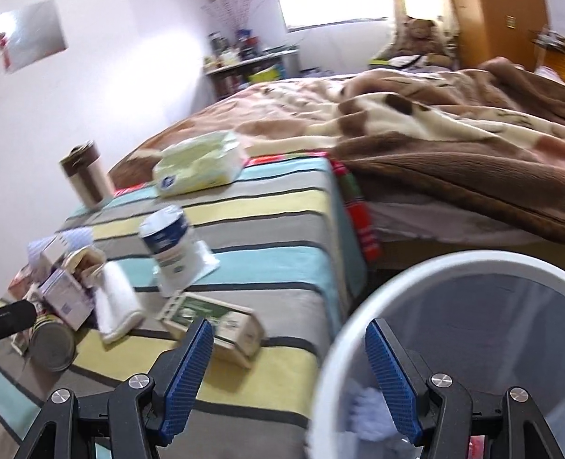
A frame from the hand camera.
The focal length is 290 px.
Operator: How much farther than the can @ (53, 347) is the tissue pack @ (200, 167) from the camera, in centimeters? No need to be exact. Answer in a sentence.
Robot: The tissue pack @ (200, 167) sits deeper in the scene than the can @ (53, 347), by 21 cm.
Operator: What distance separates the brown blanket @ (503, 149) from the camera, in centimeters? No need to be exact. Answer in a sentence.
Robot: Measured from the camera, the brown blanket @ (503, 149) is 44 cm away.
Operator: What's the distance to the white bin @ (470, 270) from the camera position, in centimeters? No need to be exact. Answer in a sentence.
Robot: From the viewpoint of this photo, the white bin @ (470, 270) is 18 cm away.
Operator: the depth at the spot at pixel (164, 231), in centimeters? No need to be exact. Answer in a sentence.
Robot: The distance between the lens and the spot at pixel (164, 231) is 22 cm.
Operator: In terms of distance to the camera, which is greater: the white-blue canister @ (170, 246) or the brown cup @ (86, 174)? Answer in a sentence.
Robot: Given the white-blue canister @ (170, 246) and the brown cup @ (86, 174), the farther one from the lens is the brown cup.
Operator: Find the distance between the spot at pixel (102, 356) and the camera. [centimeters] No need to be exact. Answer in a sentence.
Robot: The spot at pixel (102, 356) lies at roughly 19 cm from the camera.
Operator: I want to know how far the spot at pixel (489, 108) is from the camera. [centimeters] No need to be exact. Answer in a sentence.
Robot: The distance from the camera to the spot at pixel (489, 108) is 59 cm.
